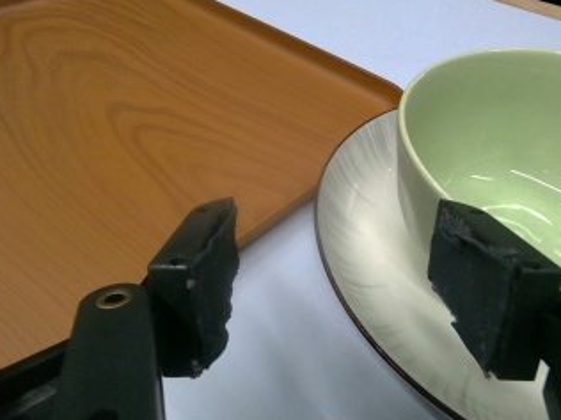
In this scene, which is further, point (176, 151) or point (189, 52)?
point (189, 52)

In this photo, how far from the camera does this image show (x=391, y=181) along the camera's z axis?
0.187m

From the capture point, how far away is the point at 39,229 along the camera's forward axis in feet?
0.628

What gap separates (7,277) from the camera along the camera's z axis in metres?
0.174

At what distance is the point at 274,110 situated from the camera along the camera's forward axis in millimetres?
253

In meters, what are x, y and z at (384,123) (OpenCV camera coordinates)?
(0.055, -0.046, 0.200)

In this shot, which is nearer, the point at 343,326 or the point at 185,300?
the point at 185,300

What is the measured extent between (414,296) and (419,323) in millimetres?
13

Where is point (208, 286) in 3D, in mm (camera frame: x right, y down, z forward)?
(-14, 15, 77)

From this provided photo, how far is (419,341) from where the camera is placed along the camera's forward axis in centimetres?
13.7

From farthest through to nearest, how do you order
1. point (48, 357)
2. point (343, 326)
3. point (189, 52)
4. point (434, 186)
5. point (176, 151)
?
point (189, 52), point (176, 151), point (343, 326), point (434, 186), point (48, 357)

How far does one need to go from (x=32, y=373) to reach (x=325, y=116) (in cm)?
21.5

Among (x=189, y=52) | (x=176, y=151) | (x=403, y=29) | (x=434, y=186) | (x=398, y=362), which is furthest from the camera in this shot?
(x=403, y=29)

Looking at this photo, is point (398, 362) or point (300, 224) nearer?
point (398, 362)

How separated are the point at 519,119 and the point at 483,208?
0.043 meters

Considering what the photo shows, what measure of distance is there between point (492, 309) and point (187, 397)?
0.111 meters

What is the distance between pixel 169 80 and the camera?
0.281 m

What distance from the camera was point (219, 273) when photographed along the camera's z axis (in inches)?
3.27

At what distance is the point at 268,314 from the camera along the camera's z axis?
6.24 inches

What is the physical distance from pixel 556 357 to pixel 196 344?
0.063 metres

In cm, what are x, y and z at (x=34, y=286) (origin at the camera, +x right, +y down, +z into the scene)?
(-10.7, 3.3, 17.1)

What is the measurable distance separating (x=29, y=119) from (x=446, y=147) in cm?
25.1

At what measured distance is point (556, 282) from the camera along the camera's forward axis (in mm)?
64
